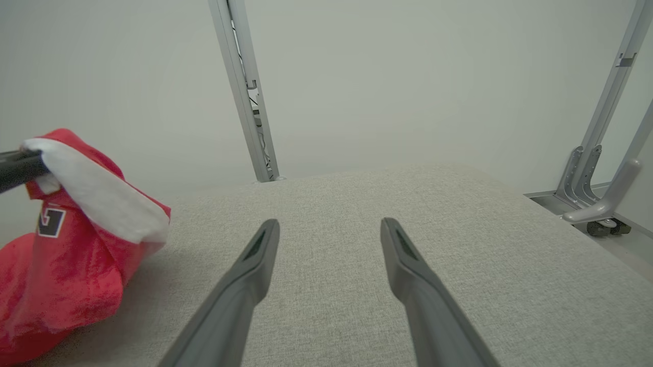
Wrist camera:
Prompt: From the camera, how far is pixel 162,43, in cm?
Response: 55 cm

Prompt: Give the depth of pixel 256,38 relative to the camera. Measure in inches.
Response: 23 in

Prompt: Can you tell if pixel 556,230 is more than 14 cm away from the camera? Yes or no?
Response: yes

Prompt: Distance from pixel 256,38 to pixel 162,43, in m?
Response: 0.21 m

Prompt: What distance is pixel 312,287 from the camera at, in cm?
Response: 22 cm

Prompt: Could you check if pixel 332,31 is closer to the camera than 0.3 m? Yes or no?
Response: no

